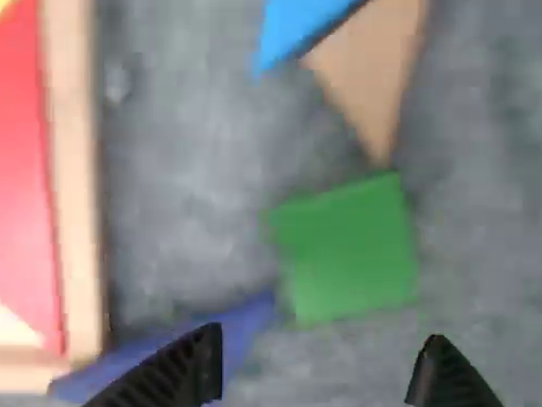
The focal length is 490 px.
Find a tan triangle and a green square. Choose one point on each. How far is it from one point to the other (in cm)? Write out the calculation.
Tan triangle: pixel (369, 82), depth ≈ 12.1 cm
Green square: pixel (341, 249), depth ≈ 13.5 cm
Difference across the image ≈ 4.1 cm
Depth difference = 13.5 − 12.1 = 1.4 cm
Distance = √(difference across the image² + depth difference²) = √(4.1² + 1.4²) = 4.3 cm
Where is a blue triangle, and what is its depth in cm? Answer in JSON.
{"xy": [305, 28], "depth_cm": 11.7}
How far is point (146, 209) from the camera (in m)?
0.143
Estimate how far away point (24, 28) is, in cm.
11.6
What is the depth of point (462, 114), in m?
0.130
